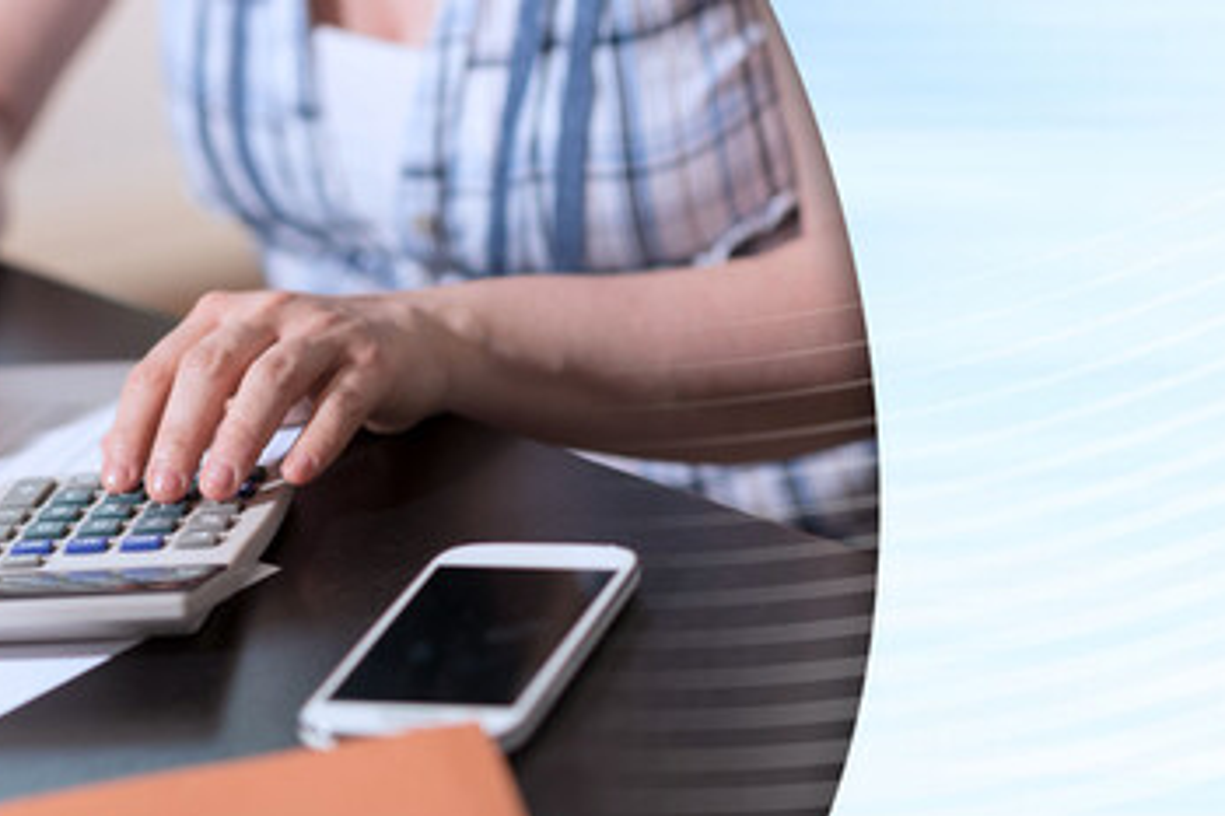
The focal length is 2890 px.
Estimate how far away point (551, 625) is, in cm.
96.2
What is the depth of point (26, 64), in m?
1.60
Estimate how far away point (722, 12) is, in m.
1.10
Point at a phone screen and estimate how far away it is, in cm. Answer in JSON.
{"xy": [474, 635], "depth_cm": 95.5}
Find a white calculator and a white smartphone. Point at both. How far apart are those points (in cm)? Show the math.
White calculator: at (85, 562), depth ≈ 103.3 cm
White smartphone: at (477, 642), depth ≈ 95.0 cm
Gap across the image ≈ 14.3 cm
Depth gap = 103.3 - 95.0 = 8.3 cm
Total distance = sqrt(gap across the image^2 + depth gap^2) = sqrt(14.3^2 + 8.3^2) = 16.5 cm
